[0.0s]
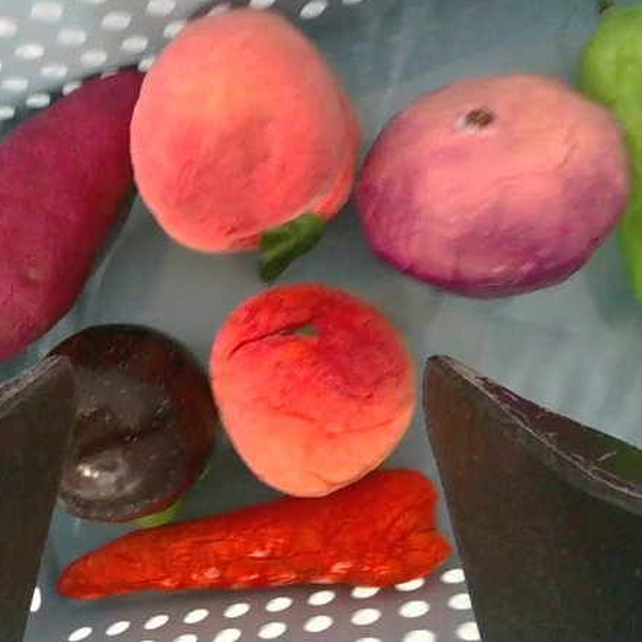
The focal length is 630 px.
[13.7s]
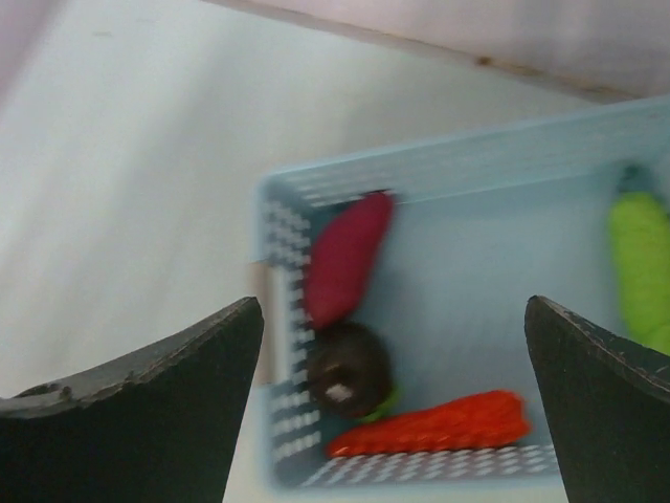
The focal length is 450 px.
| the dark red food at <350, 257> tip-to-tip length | 4.1 inches |
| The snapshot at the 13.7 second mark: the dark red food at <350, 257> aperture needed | 1.9 inches |
